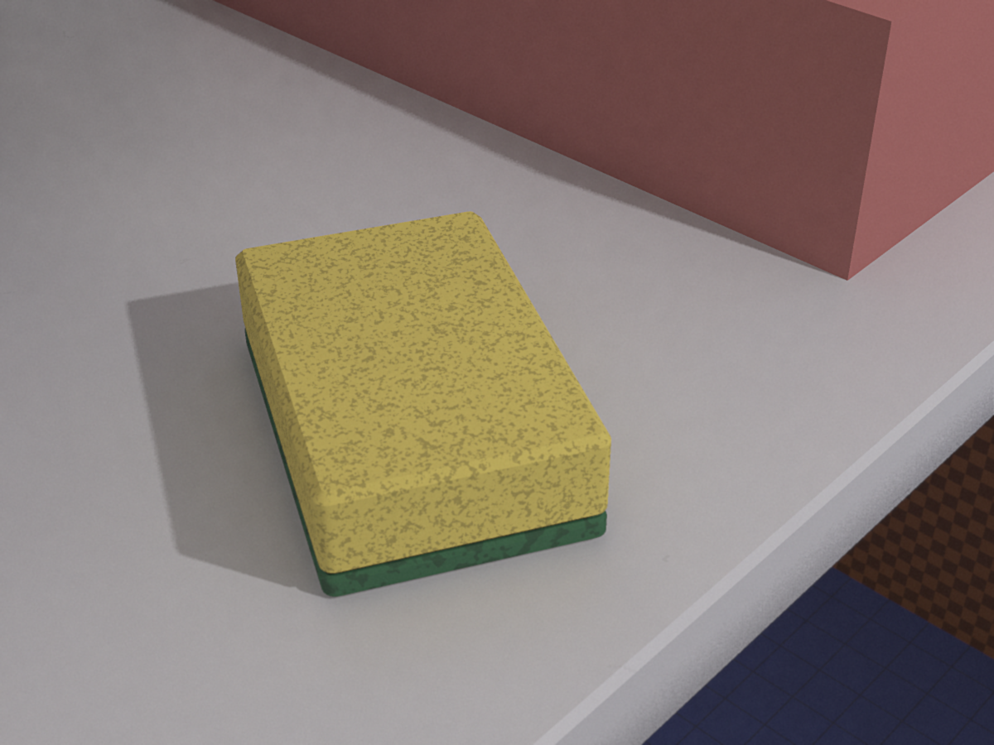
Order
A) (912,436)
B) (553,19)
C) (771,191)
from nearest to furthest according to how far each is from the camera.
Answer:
(912,436), (771,191), (553,19)

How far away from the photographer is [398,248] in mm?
358

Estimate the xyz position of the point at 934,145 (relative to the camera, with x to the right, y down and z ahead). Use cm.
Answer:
(12.0, -6.3, 40.3)

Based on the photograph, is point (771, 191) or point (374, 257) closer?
point (374, 257)

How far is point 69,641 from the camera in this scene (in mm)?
295

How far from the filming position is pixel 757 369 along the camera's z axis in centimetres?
36.6

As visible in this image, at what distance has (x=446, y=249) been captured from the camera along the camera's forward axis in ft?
1.175

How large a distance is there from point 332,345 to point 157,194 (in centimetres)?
13.5

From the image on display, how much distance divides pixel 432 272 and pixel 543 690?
11.1 cm

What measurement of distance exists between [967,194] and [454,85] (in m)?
0.164

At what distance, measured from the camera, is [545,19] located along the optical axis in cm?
43.3

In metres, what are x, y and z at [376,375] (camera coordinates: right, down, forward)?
(-0.026, 0.001, 0.318)

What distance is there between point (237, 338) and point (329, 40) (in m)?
0.171

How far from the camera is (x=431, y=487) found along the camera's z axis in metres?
0.293

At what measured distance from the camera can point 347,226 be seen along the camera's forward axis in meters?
0.421

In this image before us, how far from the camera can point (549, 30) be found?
433 millimetres

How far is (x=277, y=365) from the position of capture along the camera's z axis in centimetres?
32.2

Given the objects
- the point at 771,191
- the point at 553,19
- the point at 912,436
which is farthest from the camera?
the point at 553,19

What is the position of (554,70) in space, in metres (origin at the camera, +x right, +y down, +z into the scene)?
(0.017, -0.091, 0.440)

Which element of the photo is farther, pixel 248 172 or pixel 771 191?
pixel 248 172

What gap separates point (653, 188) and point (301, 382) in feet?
0.516

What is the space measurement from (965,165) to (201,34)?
0.882 feet

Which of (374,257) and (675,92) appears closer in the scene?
(374,257)
